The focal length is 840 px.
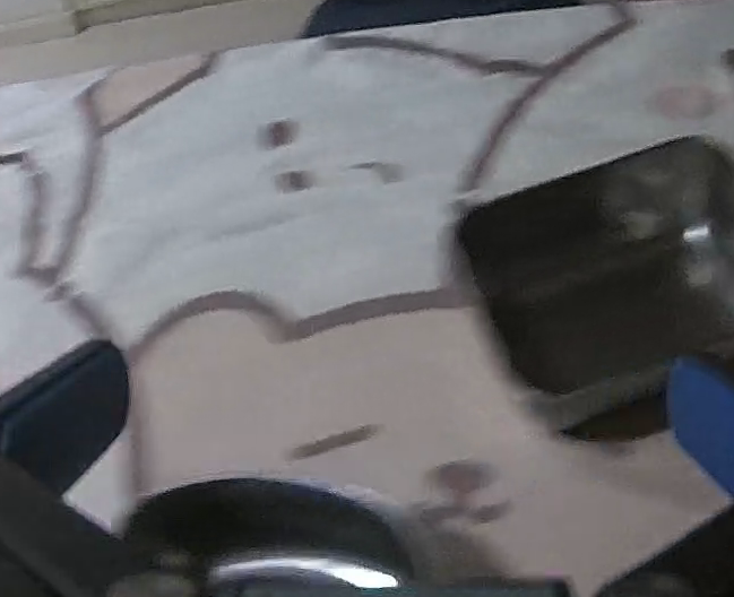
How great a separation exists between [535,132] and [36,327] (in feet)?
0.94

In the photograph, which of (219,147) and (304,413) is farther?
(219,147)

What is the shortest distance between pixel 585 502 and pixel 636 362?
0.07 m

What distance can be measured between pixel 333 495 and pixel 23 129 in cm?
39.5

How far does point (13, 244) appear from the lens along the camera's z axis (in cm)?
46.7

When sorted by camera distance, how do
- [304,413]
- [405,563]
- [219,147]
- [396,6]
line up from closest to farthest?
[405,563]
[304,413]
[219,147]
[396,6]

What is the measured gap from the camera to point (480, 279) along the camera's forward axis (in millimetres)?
366

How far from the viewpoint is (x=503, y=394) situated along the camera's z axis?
34.6 centimetres

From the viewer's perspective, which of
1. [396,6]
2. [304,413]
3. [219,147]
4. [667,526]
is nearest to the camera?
[667,526]

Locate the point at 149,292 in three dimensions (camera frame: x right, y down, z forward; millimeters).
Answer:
(-111, -1, 424)

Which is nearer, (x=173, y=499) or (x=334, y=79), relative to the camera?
(x=173, y=499)

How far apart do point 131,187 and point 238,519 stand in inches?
9.86

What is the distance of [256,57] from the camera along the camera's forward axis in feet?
1.79

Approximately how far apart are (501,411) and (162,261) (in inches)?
7.83

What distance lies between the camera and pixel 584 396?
296 mm

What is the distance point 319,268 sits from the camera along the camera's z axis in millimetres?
411

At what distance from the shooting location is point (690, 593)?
59mm

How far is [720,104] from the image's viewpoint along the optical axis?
42.9cm

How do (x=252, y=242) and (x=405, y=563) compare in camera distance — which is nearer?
(x=405, y=563)

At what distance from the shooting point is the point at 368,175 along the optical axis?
44.9 centimetres

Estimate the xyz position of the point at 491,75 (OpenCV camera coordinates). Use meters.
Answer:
(0.074, -0.132, 0.484)

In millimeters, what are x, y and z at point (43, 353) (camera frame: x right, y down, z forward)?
(-164, 32, 408)

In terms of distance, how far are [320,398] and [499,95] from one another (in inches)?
8.47
